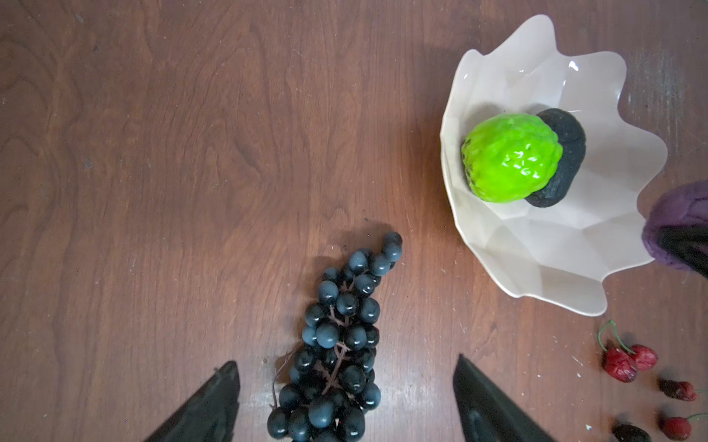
**To back off from the fruit bowl at column 549, row 252, should the gripper slide right or left?
a: right b: left**
b: left

**Hey, the gripper's getting a bit close to the bumpy lime-green ball — which way should it scoot sideways to line up?
a: right b: left**
a: right

**Judging by the image, which way, down or up, should the bumpy lime-green ball go to reach the fruit bowl at column 549, row 252?
a: up b: down**
b: down

